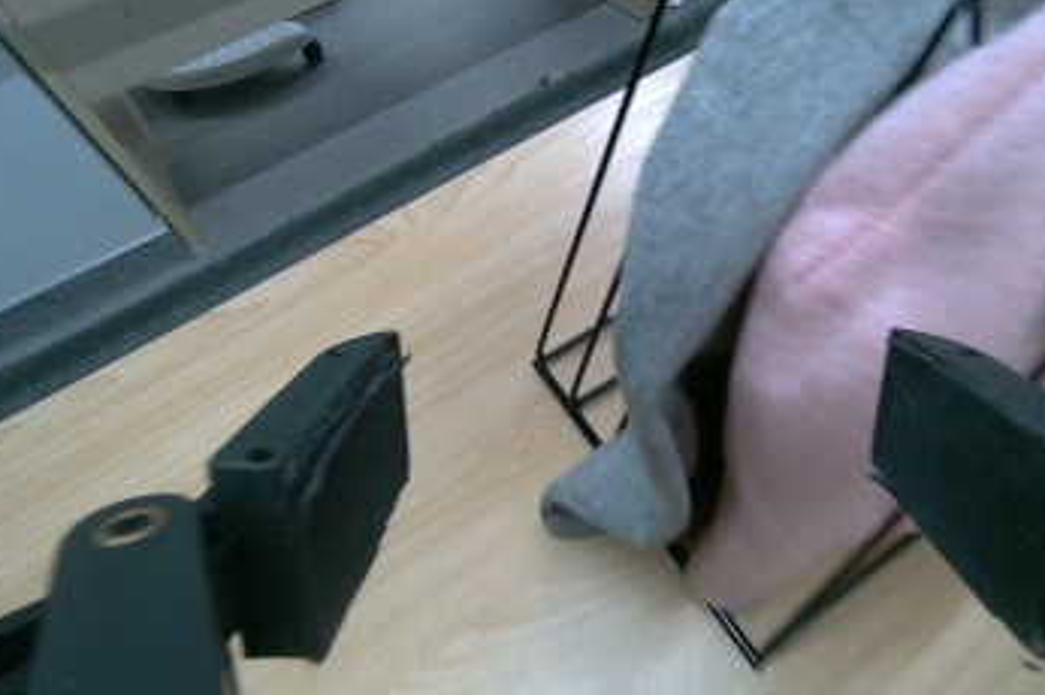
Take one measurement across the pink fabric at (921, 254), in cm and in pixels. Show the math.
Real size ≈ 5.7 cm
Edge pixels: (833, 167), (1031, 363)
Apparent size = sqrt((1031 - 833)^2 + (363 - 167)^2) = 279 px
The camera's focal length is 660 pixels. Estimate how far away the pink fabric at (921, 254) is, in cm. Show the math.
Depth = focal length * real size / apparent size = 660 * 5.7 / 279 = 13.5 cm
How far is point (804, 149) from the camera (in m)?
0.148
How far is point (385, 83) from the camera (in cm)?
155.0
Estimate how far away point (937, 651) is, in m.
0.225
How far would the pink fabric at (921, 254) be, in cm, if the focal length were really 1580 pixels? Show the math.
Depth = focal length * real size / apparent size = 1580 * 5.7 / 279 = 32.3 cm
